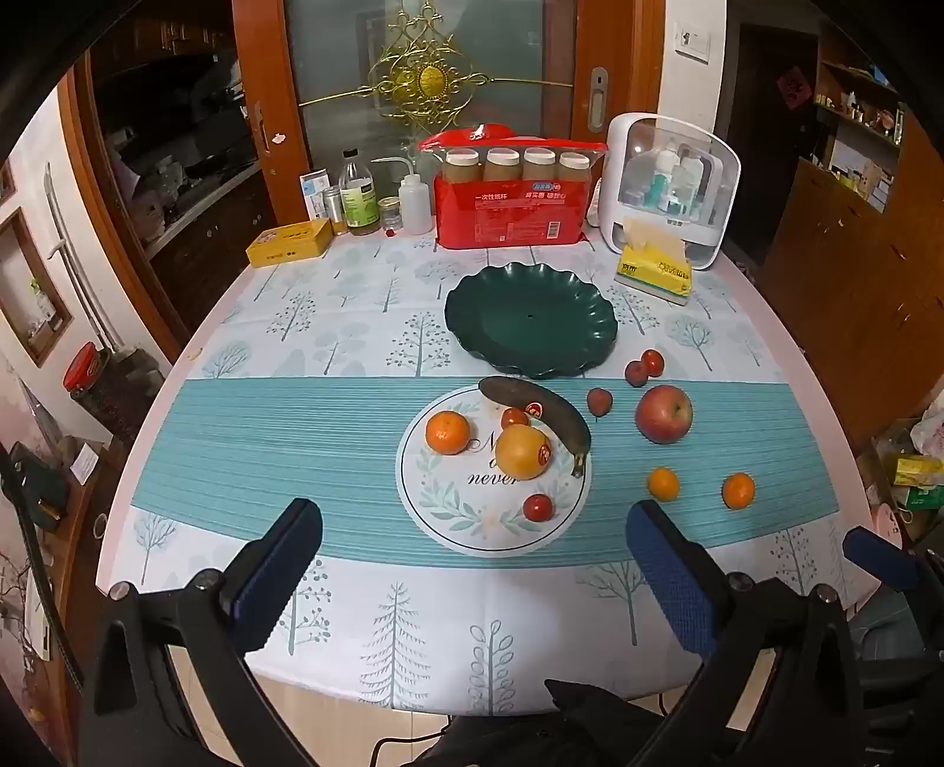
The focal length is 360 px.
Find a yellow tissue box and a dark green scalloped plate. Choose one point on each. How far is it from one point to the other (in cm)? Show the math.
Yellow tissue box: pixel (654, 264), depth ~ 52.1 cm
Dark green scalloped plate: pixel (530, 317), depth ~ 50.3 cm
Offset across the image ~ 24.7 cm
Depth offset = 52.1 - 50.3 = 1.8 cm
Distance = sqrt(offset across the image**2 + depth offset**2) = sqrt(24.7**2 + 1.8**2) = 24.8 cm
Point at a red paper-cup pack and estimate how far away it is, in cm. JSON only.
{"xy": [508, 194], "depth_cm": 54.8}
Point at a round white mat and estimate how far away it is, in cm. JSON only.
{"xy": [497, 524], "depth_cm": 32.9}
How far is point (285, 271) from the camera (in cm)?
64.2
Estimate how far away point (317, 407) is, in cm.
42.1
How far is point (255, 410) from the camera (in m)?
0.421
